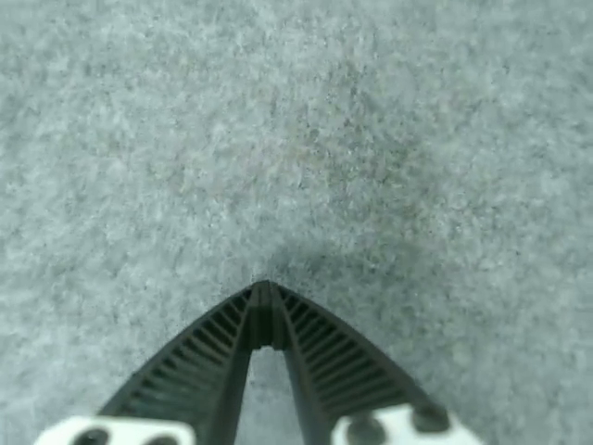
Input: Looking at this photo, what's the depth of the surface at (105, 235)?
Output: 15.3 cm
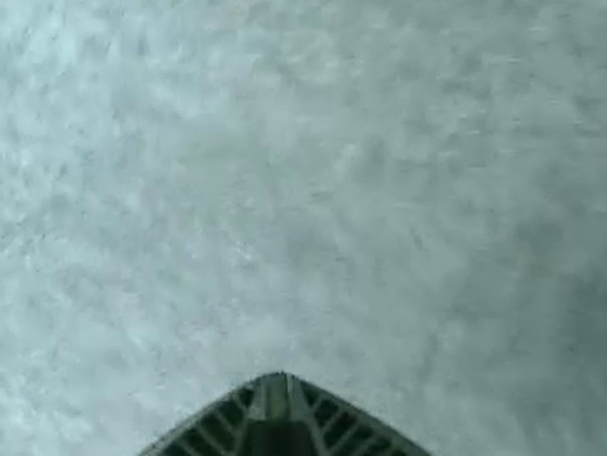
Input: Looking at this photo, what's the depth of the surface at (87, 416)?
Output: 29.4 cm
